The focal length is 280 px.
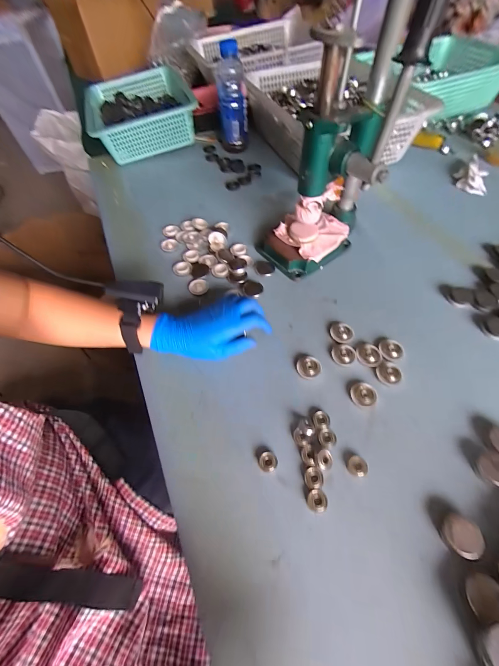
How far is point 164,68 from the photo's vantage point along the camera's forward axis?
2.998ft

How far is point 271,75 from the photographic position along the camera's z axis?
2.531ft

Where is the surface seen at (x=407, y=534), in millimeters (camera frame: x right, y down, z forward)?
(162, 207, 284)

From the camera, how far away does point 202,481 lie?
31.3 centimetres

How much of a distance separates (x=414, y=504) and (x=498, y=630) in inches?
3.78

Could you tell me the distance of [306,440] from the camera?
13.10 inches

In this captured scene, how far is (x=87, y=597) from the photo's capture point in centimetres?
31.2

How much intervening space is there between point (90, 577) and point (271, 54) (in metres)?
1.279

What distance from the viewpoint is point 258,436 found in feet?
1.122

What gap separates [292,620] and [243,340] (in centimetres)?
29.3

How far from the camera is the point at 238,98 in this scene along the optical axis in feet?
2.215

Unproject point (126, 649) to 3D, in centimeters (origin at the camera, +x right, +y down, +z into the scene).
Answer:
(-14.2, 36.5, 31.9)

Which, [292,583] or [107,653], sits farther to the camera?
[107,653]

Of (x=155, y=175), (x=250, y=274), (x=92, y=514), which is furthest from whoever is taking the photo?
(x=155, y=175)

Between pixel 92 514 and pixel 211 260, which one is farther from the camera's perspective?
pixel 211 260

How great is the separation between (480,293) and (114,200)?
0.796m

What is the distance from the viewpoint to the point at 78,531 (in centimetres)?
35.8

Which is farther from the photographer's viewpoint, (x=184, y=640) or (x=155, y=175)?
(x=155, y=175)

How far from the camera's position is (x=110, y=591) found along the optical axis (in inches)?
12.76

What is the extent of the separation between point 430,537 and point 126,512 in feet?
1.188

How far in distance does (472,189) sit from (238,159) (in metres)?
0.556

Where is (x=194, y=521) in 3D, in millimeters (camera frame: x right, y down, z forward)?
(-58, 197, 289)

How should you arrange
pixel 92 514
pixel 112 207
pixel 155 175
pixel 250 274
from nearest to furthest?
pixel 92 514 → pixel 250 274 → pixel 112 207 → pixel 155 175
